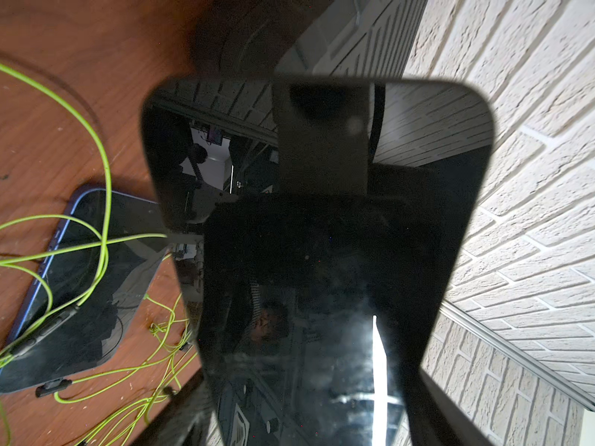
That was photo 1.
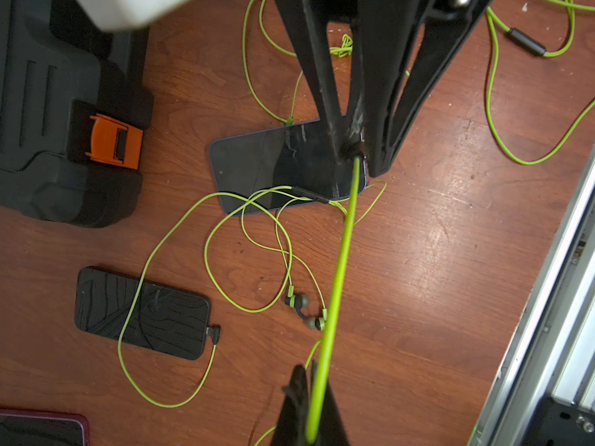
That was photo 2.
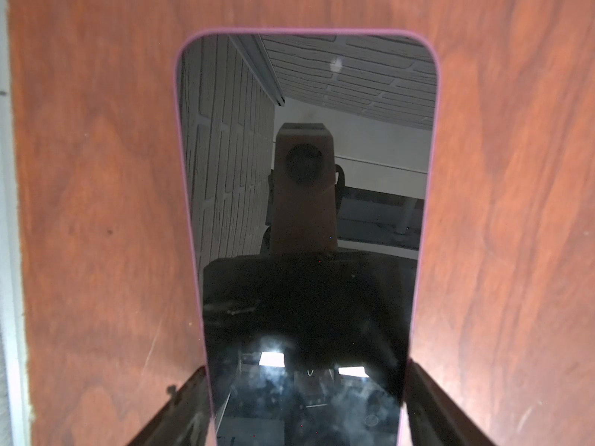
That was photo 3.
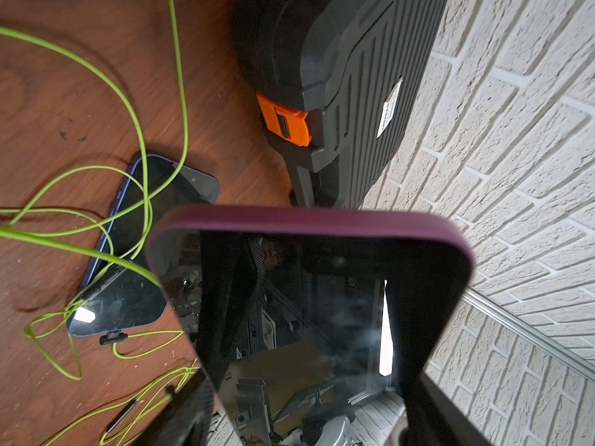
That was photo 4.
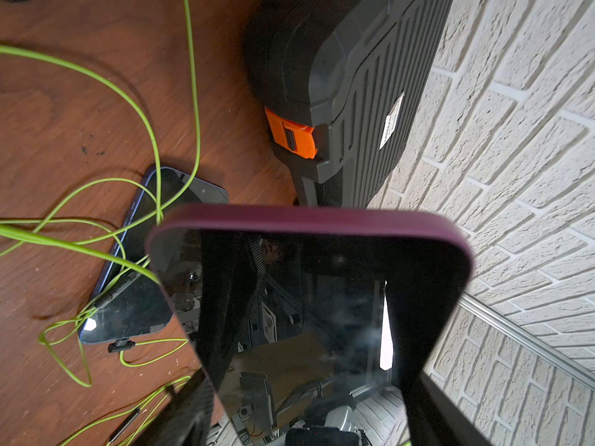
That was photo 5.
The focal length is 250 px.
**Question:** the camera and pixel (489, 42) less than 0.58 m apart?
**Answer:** Yes.

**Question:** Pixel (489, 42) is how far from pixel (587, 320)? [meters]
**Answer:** 0.617

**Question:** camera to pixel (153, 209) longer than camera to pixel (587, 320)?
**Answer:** No.

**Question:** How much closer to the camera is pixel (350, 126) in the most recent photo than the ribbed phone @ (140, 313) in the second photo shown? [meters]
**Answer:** 0.055

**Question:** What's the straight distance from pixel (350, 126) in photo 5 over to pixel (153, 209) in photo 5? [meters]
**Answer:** 0.178

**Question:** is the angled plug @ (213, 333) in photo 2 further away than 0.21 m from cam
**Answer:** Yes.

